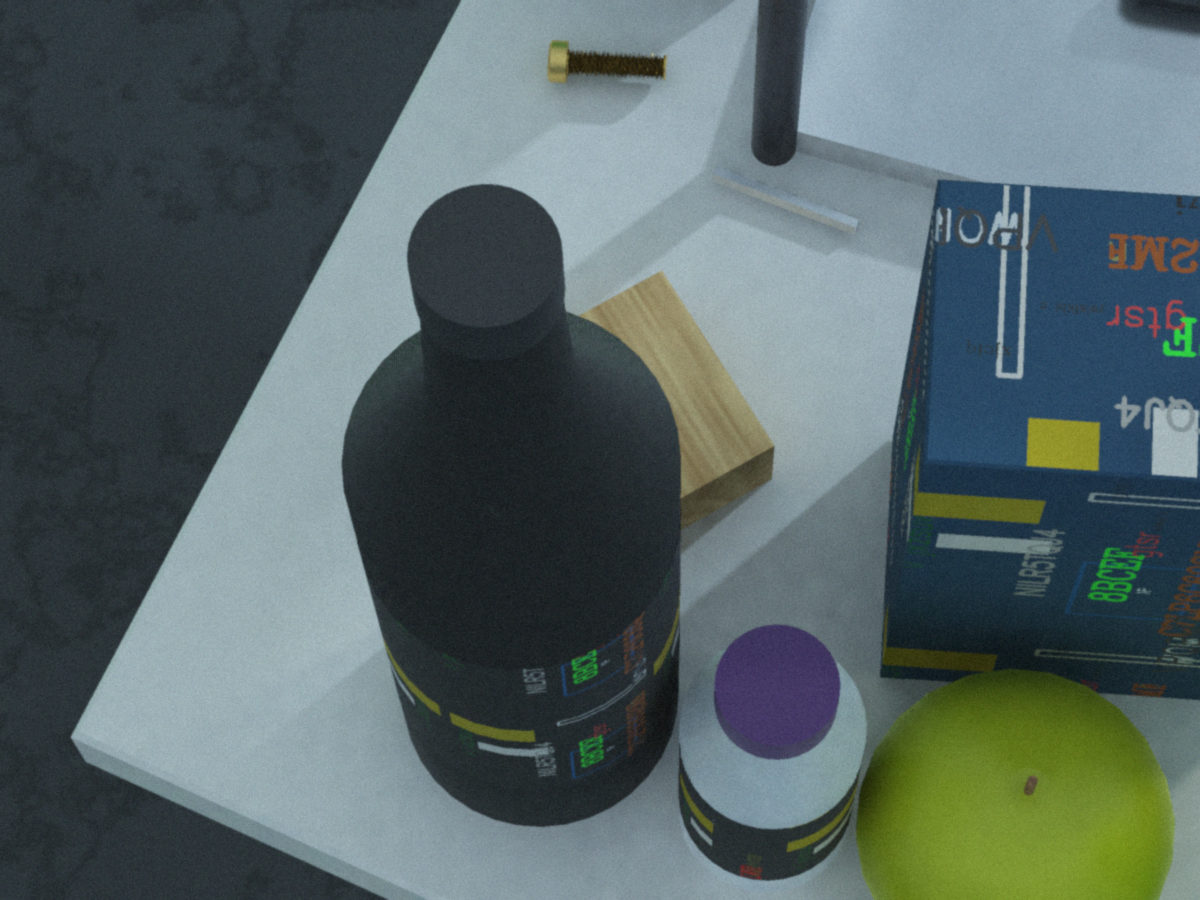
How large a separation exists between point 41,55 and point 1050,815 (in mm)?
1035

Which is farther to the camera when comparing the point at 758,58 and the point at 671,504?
the point at 758,58

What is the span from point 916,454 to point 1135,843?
121 mm

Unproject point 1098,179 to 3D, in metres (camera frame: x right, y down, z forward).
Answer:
(0.142, -0.077, 0.970)

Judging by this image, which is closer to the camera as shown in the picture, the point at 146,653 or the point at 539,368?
the point at 539,368

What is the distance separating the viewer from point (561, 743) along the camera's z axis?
0.845 metres

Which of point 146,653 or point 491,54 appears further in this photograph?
point 491,54

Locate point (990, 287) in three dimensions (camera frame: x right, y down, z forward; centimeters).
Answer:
(9.0, -3.8, 78.6)

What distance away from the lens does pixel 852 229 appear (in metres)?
0.977

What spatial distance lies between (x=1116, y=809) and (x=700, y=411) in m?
0.166

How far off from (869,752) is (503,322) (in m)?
0.313

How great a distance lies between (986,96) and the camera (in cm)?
98.0

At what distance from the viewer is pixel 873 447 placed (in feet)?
3.144

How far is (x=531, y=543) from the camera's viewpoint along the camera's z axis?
2.394ft

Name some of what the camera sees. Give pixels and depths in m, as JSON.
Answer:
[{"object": "bottle", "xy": [769, 760], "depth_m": 0.820}]

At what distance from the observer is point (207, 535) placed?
0.953 meters

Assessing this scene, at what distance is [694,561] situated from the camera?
948 mm

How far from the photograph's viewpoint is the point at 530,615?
2.449 feet
